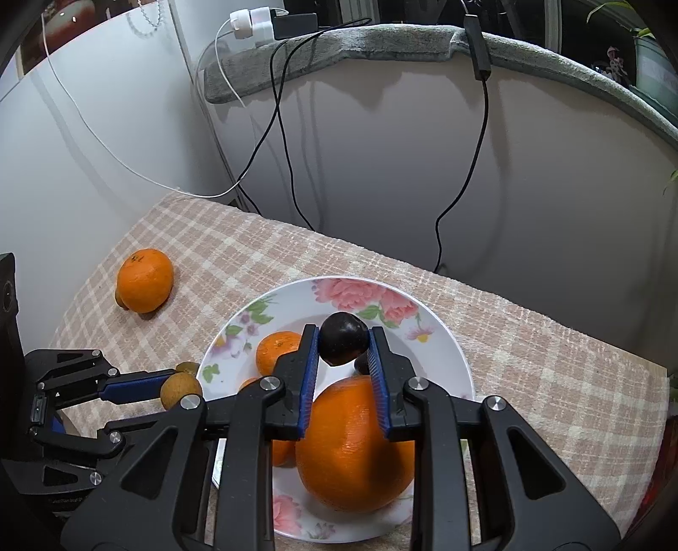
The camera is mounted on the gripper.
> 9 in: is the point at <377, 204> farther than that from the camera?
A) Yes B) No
A) Yes
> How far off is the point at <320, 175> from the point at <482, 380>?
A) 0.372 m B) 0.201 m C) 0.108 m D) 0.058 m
A) 0.372 m
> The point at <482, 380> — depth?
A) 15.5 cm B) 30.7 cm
A) 15.5 cm
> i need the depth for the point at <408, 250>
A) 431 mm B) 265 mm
A) 431 mm
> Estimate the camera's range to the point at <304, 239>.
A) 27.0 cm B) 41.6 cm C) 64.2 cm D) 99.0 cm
A) 27.0 cm
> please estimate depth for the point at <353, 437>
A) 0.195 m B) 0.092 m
B) 0.092 m
